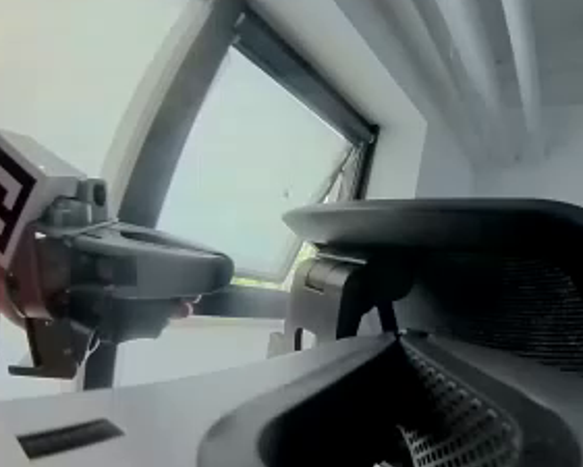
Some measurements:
Input: Find the difference in distance from the camera, pixel [355, 123] versus pixel [339, 63]. Use cm. Round it.
Output: 33
Input: how far away is pixel [382, 127] from the camera in this shot
Use cm. Round it.
Output: 151
Input: What is the depth value of pixel [154, 115]? Use cm. Round it.
Output: 81
Input: Give me the depth of pixel [335, 173]. Use cm. Round it.
Output: 153
Input: Give me the range from the camera to pixel [164, 123]. Use cm. Round it.
Output: 84
Input: Camera distance of pixel [260, 71]? Use cm. Round it.
Output: 110
